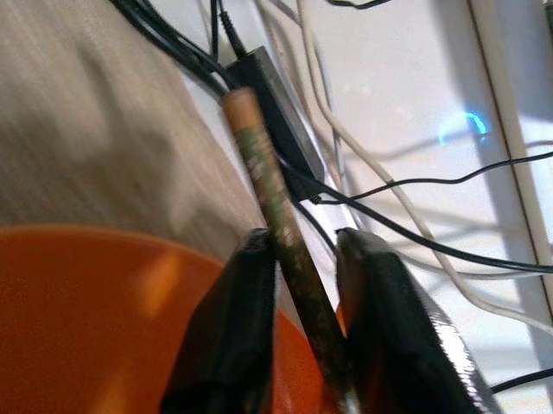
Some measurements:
Query: What depth does the camera see the spot at pixel (177, 266) at (cm)?
Result: 11.3 cm
Query: For this image, determine the depth of the brown stick at (269, 185). I need it in cm.
Result: 8.5 cm
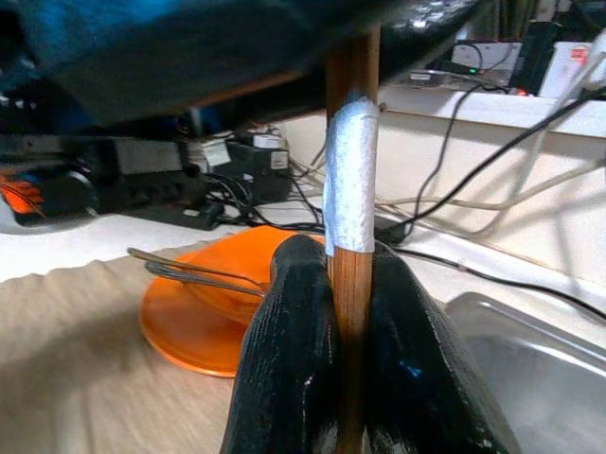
Query: What depth does the camera see the fork at (188, 275) at (cm)?
Result: 35.0 cm
Query: For this image, determine the depth of the spot at pixel (306, 253). I need it in cm.
Result: 8.1 cm
